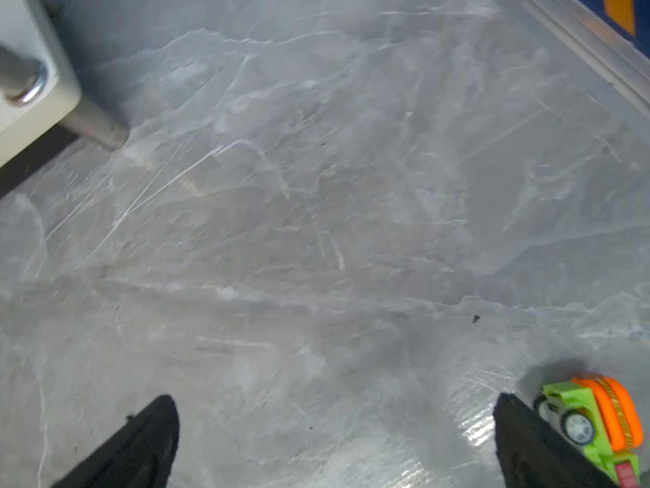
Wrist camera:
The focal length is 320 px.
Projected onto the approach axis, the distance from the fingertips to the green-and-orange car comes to 3.7 centimetres.
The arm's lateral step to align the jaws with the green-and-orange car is 12.3 centimetres right.
